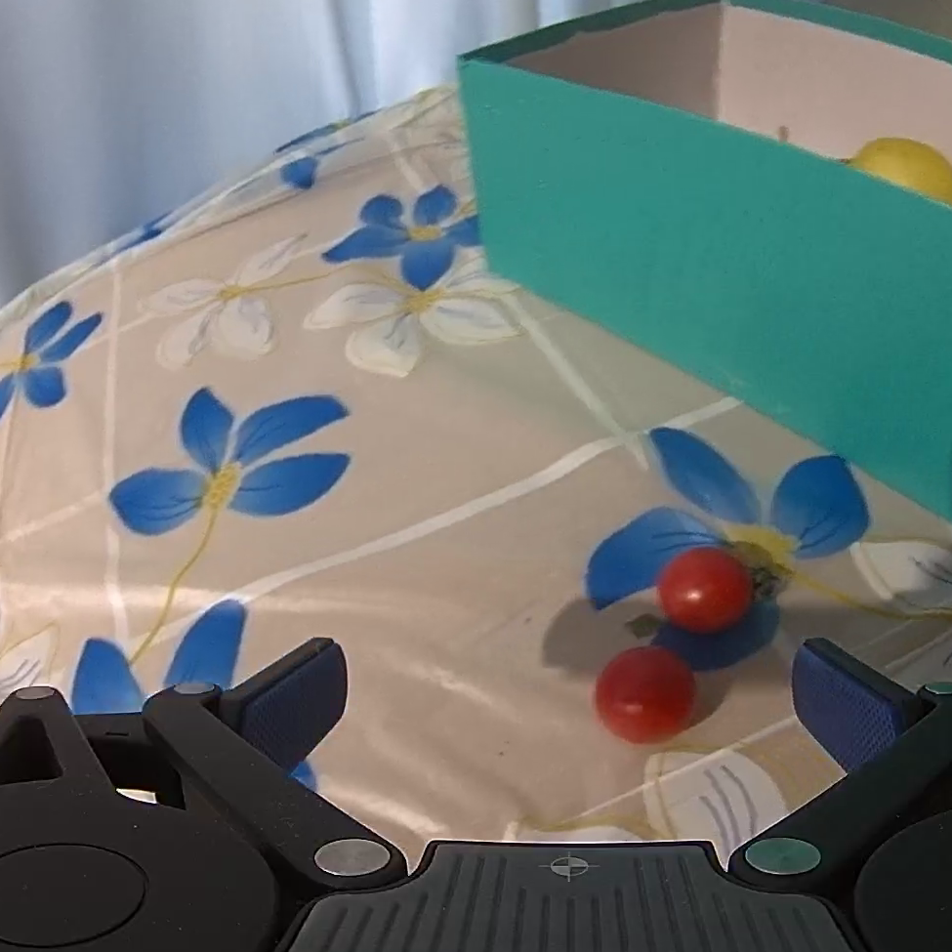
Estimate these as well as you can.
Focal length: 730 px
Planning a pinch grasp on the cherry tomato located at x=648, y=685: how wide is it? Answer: 27 mm
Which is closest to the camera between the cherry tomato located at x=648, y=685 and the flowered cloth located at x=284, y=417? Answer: the cherry tomato
